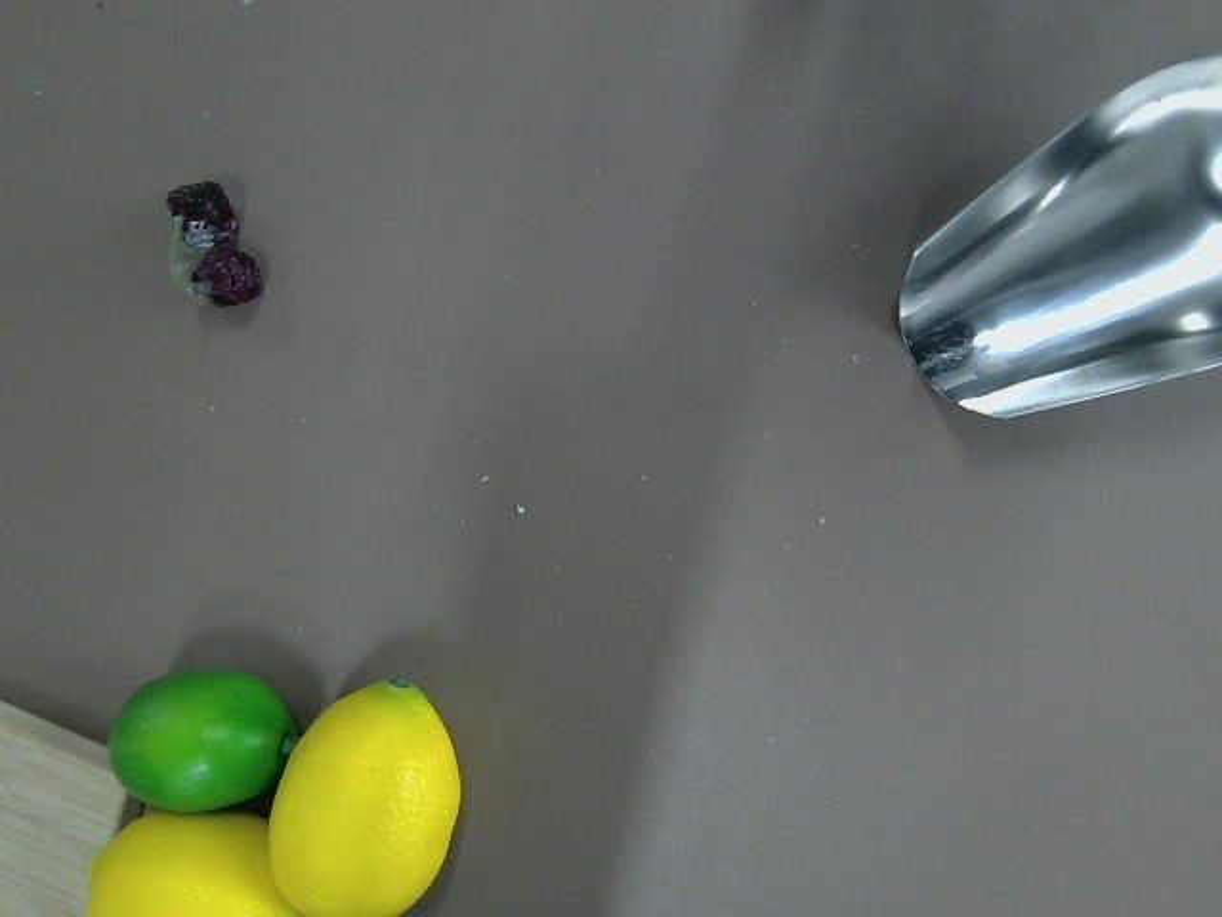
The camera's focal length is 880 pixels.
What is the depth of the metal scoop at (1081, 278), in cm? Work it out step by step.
Real size ≈ 8.9 cm
Edges: (1048, 143), (1109, 392)
Size in the image = √((1109 - 1048)² + (392 - 143)²) = 256 px
Distance = focal length · real size / size in the image = 880 · 8.9 / 256 = 30.6 cm
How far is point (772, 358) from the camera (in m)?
0.338
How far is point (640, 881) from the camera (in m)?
0.345
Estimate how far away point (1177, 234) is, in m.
0.295
